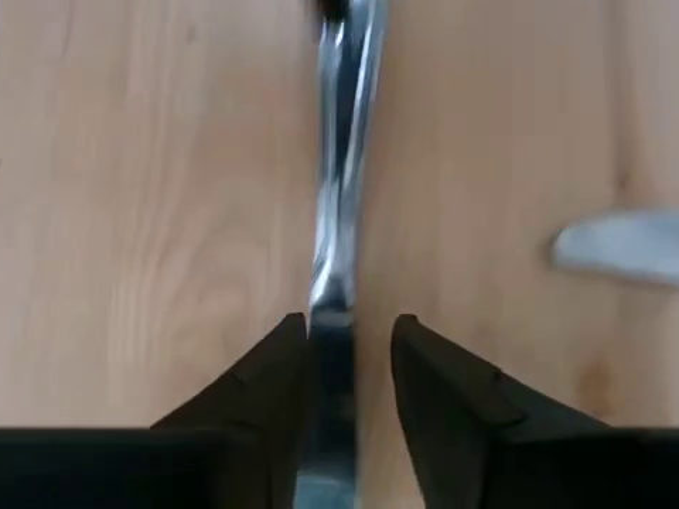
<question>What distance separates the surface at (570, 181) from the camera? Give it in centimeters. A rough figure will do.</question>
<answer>Approximately 13 cm.</answer>
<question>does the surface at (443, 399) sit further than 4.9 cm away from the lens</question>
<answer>yes</answer>
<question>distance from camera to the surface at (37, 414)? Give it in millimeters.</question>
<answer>129 mm, roughly.</answer>
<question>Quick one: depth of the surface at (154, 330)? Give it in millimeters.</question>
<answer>129 mm, roughly.</answer>
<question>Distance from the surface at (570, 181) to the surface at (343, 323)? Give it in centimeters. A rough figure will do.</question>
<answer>Around 7 cm, point to point.</answer>
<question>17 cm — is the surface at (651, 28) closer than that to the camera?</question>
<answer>yes</answer>
